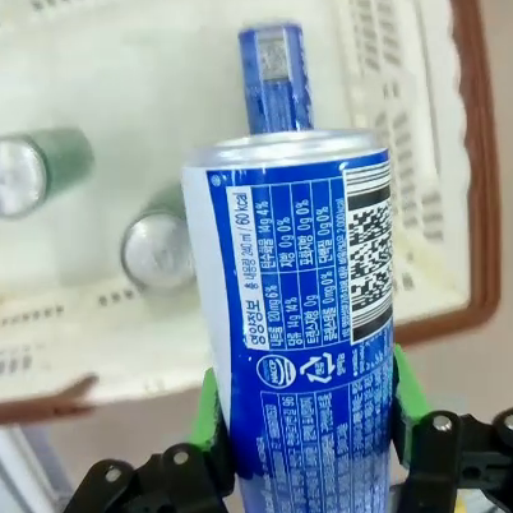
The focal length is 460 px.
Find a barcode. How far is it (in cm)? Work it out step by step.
Location: (369, 253)
Opposite edges: (367, 168), (373, 334)
Span in pixels = √((373 - 367)² + (334 - 168)²) = 166 px
Real span ≈ 4.0 cm
Depth = focal length × real span / span in pixels = 460 × 4.0 / 166 = 11.1 cm
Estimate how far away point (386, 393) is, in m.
0.119
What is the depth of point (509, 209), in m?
0.450
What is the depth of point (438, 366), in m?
0.495
